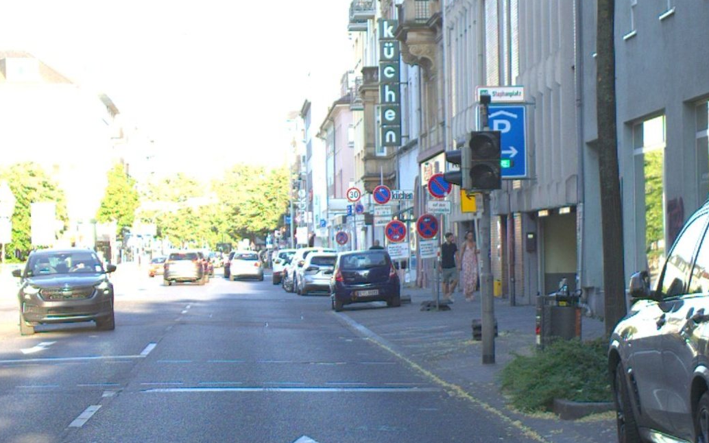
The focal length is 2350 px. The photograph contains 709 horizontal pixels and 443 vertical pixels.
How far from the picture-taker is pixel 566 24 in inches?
1945

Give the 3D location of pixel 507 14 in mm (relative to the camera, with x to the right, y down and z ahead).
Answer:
(4063, -5464, 62702)

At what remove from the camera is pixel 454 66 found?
76.2 m

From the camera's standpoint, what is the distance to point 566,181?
4932 centimetres

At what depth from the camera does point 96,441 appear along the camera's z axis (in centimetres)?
1813

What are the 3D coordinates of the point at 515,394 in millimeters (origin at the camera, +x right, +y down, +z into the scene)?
(1620, 1730, 23689)

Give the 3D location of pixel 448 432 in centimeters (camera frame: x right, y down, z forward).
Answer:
(76, 171, 1918)

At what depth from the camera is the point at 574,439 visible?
18021 mm

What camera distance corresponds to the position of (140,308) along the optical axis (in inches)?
1811

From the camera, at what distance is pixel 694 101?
34622mm

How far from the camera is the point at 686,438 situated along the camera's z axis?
45.9ft

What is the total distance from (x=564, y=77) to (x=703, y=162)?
1548 cm

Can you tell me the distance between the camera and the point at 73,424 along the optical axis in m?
19.9
